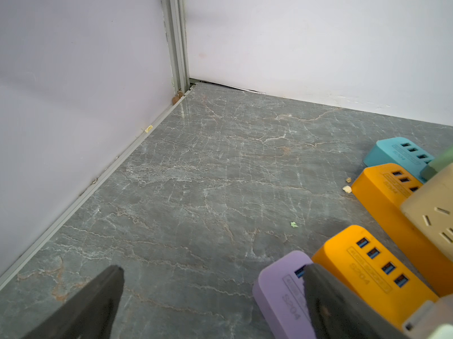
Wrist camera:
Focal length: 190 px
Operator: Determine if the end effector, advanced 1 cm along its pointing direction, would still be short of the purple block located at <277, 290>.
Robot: yes
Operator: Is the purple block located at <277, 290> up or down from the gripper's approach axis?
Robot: In the gripper's own frame, pointing straight at the purple block located at <277, 290> requires the gripper to move down.
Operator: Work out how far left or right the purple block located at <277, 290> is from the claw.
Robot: 52 mm right to line up with the purple block located at <277, 290>.
